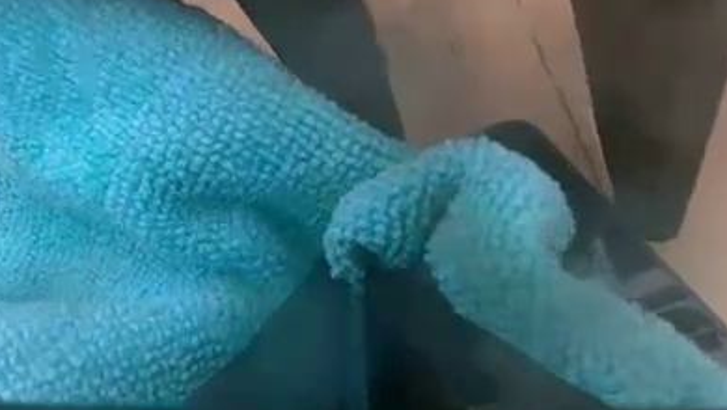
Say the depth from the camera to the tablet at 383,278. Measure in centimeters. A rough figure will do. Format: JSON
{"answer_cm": null}
